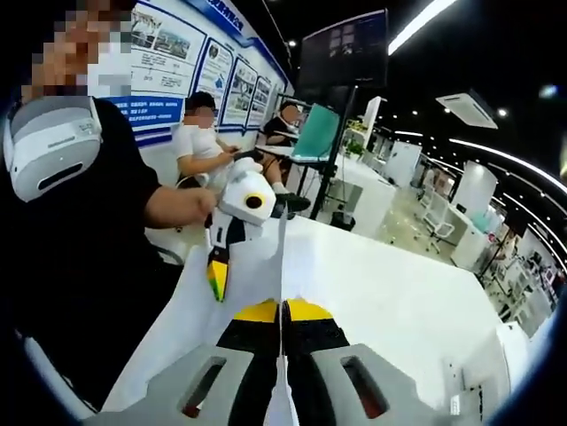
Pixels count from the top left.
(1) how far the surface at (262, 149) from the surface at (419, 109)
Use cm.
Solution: 467.1 centimetres
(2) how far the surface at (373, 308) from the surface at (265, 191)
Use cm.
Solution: 32.9 centimetres
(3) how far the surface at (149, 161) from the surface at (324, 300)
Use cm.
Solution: 173.3 centimetres
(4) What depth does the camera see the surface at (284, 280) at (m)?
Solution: 0.363 metres
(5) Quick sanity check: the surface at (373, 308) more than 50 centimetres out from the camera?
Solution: No
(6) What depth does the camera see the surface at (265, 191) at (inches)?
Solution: 10.2 inches
